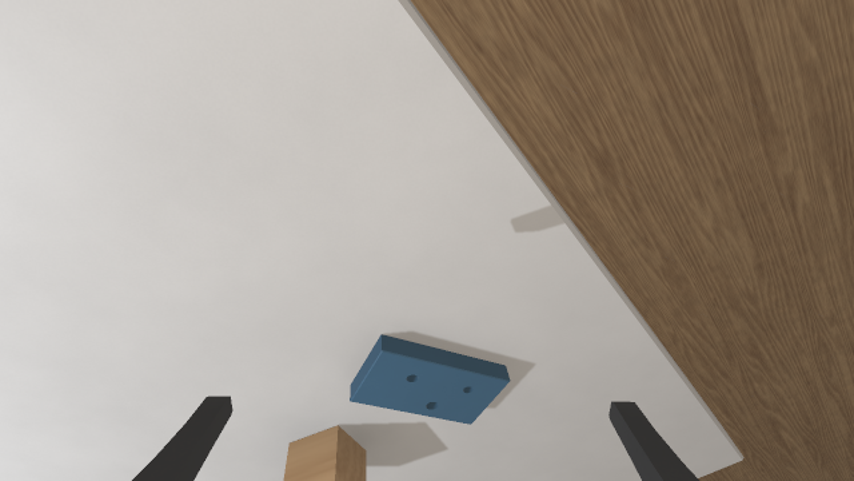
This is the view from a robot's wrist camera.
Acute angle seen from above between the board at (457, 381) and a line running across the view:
27°
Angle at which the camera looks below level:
53°
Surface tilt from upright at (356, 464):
0°
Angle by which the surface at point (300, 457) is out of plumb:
0°
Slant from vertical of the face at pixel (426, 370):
90°
